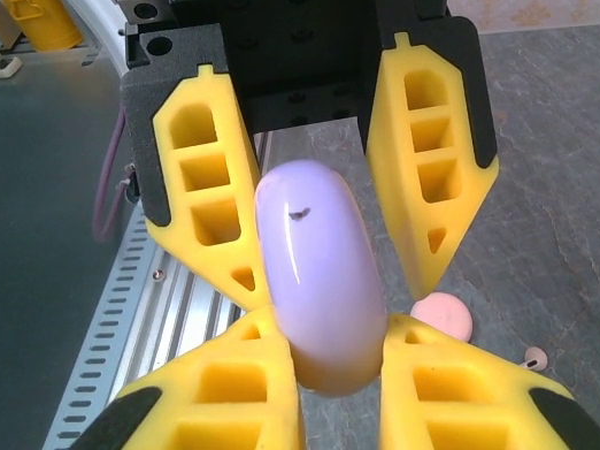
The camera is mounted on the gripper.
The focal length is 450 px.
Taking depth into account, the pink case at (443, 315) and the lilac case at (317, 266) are 31.0 centimetres apart.
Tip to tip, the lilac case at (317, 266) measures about 4.3 centimetres.
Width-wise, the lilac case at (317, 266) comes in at 1.9 centimetres.
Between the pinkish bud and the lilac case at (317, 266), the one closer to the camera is the lilac case.
